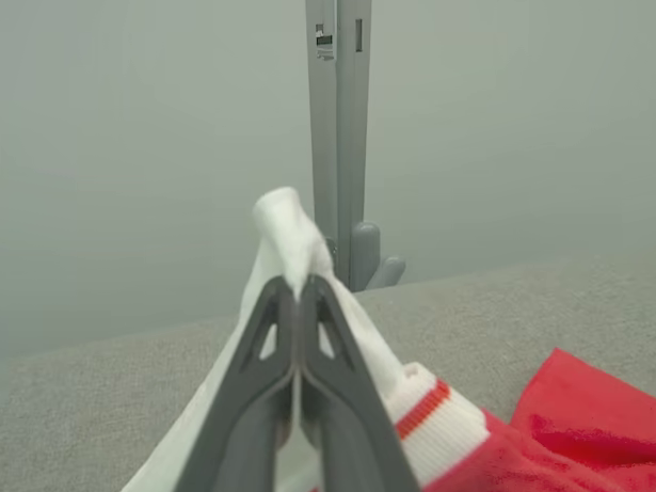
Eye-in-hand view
Q: Along the viewing direction, how far away is the slim grey metal post at pixel (x=336, y=54)? Report lengths in inches.
A: 23.4
Q: Between pixel (x=95, y=127) and pixel (x=414, y=342), which is further from where the shot was taken?
A: pixel (x=95, y=127)
Q: Guess how far pixel (x=654, y=474) is from the lens. Report lengths in inches.
A: 8.8
Q: Along the viewing direction, how far away is pixel (x=73, y=320)? Report lengths in inches.
A: 25.4
Q: Say the depth of pixel (x=489, y=64). Report lengths in inches.
A: 25.8
Q: Give the depth of pixel (x=428, y=308) relative to the camera. Report lengths in inches.
A: 14.9
Q: How far is the slim grey metal post at pixel (x=336, y=54) away from pixel (x=489, y=64)? Report lengths in inches.
A: 7.7
